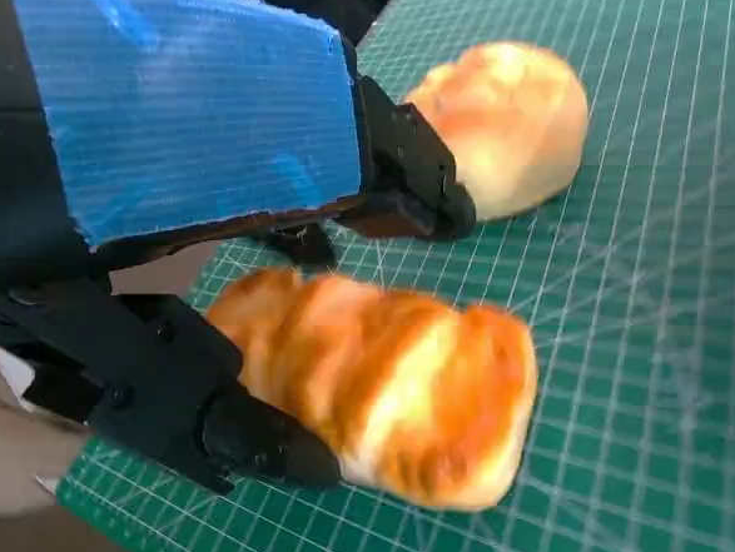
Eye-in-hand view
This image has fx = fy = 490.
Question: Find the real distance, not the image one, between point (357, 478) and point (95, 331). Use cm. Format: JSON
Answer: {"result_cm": 8.2}

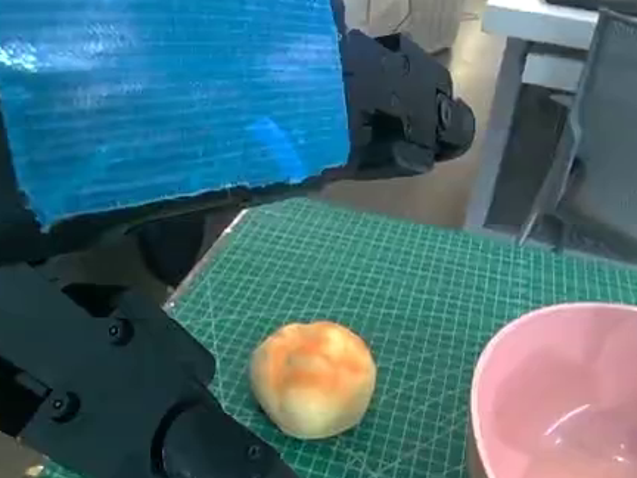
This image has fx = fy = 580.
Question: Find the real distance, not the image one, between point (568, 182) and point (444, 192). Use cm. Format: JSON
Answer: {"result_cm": 87.9}

